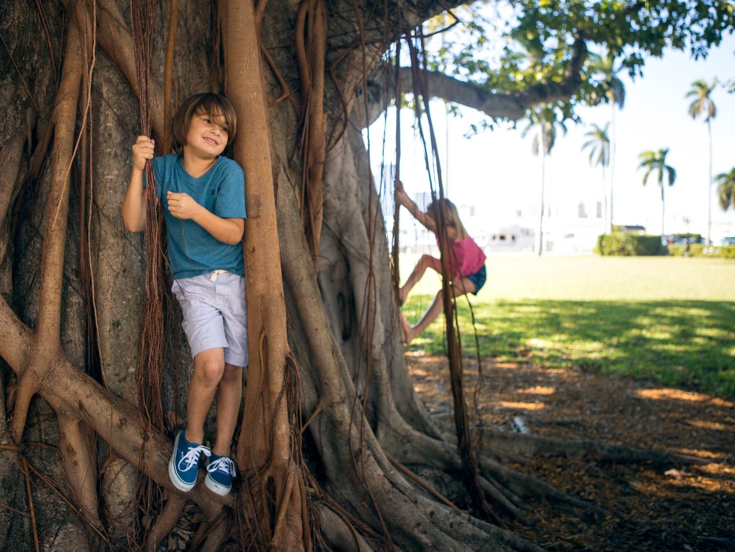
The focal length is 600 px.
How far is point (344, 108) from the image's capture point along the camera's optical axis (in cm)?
341

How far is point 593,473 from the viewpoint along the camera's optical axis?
4.11 metres

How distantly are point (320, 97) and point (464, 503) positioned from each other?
2.51 meters

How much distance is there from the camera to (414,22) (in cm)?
357

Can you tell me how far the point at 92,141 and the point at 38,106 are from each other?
1.12ft

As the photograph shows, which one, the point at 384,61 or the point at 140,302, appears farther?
the point at 384,61

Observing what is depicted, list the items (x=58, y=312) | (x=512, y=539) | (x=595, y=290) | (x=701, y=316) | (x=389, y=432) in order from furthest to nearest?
(x=595, y=290) > (x=701, y=316) > (x=389, y=432) > (x=512, y=539) > (x=58, y=312)

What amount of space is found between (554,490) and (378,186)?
218cm

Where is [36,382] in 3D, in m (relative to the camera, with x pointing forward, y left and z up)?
(2.47, 1.35, -0.43)

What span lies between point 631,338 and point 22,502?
820cm

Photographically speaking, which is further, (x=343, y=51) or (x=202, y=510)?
(x=343, y=51)

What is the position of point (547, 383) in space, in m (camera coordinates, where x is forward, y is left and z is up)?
(6.46, -1.93, -1.15)

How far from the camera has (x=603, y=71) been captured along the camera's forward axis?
7.95m

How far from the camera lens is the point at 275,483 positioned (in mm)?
2546

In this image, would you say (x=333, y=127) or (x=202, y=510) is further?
(x=333, y=127)

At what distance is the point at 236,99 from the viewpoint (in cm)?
262

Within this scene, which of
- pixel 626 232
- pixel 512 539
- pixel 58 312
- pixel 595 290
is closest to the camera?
pixel 58 312

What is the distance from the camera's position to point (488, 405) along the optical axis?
570 cm

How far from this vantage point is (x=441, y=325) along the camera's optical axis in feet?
36.2

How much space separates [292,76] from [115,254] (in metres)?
1.42

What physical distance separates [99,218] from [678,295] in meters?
14.4

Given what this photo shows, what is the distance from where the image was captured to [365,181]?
4262 mm

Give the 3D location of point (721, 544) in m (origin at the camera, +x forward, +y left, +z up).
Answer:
(3.15, -1.85, -1.40)
